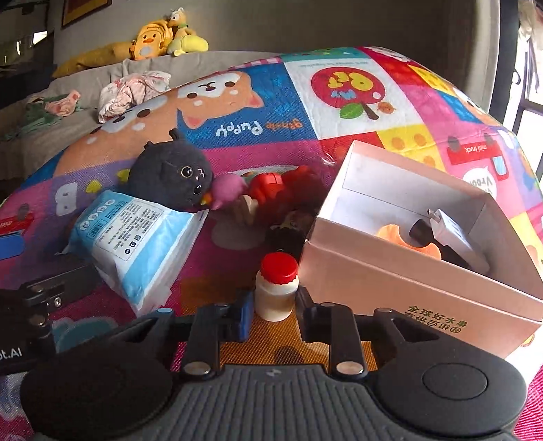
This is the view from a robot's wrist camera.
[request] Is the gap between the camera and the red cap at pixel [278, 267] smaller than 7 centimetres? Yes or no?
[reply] No
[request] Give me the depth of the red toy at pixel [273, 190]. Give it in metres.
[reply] 0.225 metres
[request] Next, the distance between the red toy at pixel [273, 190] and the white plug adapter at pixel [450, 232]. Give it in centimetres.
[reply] 17.2 centimetres
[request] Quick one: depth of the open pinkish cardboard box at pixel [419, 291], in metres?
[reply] 0.125 metres
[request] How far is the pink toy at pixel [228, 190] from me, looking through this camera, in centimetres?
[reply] 24.3 centimetres
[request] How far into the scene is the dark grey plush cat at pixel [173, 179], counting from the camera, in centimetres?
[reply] 20.9 centimetres
